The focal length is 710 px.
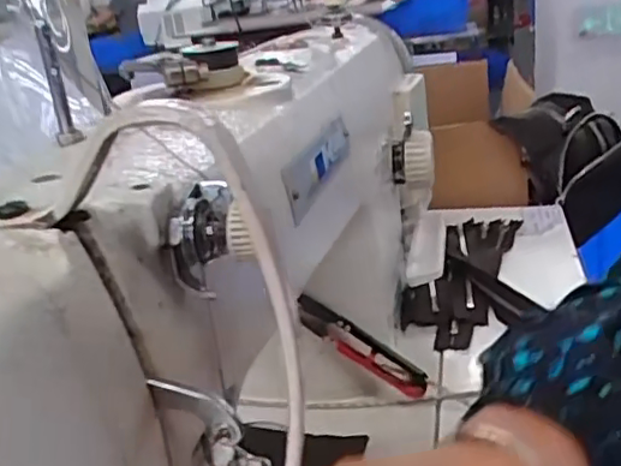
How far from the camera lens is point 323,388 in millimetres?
465

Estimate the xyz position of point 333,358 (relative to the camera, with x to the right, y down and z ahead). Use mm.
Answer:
(14, 79, 449)

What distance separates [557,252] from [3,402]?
0.596m

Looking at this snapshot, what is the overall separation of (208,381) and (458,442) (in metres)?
0.148

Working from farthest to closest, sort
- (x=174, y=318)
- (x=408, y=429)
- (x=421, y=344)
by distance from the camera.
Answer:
(x=421, y=344) → (x=408, y=429) → (x=174, y=318)

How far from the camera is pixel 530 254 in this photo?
0.649 meters

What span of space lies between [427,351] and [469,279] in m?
0.090

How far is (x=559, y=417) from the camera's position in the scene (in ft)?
0.974

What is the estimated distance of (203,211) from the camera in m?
0.178

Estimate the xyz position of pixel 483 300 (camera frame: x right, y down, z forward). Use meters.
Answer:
(0.136, 0.053, 0.561)

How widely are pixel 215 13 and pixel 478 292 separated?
7.164 feet

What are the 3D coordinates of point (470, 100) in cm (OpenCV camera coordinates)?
(25.5, -21.2, 114.3)

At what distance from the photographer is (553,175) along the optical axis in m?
0.723

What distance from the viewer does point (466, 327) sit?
0.524 m

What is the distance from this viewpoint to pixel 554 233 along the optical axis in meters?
0.681

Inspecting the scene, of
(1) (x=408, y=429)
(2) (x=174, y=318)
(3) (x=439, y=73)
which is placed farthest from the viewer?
(3) (x=439, y=73)

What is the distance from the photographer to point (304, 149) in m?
0.293

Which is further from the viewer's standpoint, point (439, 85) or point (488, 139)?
point (439, 85)

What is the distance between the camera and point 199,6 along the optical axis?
8.119 ft

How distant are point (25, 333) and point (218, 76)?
0.181m

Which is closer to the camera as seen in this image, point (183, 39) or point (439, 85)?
point (439, 85)

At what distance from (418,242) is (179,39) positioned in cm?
206.4

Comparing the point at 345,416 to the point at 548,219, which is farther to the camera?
the point at 548,219
